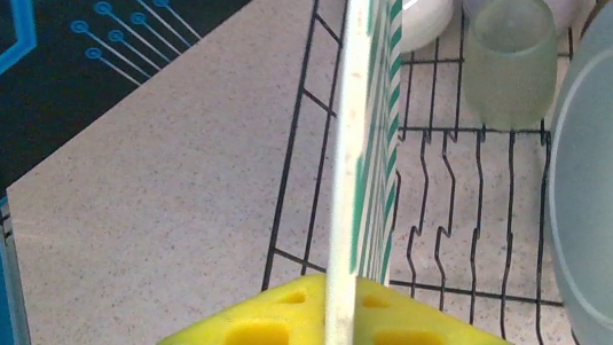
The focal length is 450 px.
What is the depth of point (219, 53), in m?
0.606
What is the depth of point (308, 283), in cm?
8.4
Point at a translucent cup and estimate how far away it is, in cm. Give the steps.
Location: (512, 53)
Opposite edges: (464, 59), (556, 63)
Size in pixels = √((556 - 464)² + (63 - 59)²) = 92 px
Actual size ≈ 6.9 cm
Distance from the camera = focal length · actual size / size in pixels = 450 · 6.9 / 92 = 33.8 cm
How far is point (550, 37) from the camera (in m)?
0.318
